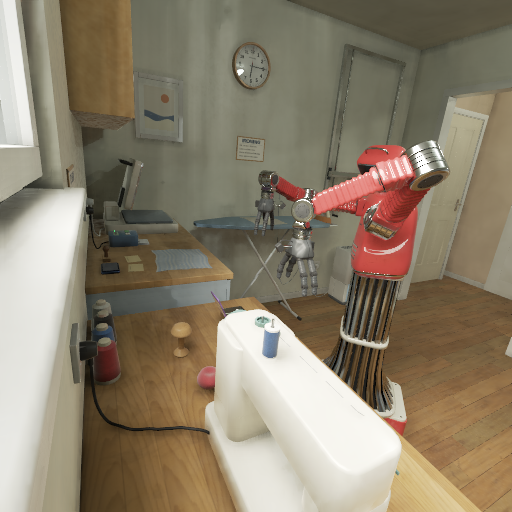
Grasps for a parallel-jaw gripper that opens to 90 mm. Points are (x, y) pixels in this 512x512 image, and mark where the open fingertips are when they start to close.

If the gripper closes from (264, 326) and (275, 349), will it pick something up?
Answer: Yes

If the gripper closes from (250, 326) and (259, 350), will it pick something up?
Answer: No

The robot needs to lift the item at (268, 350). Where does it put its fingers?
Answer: [[257, 335], [286, 339]]

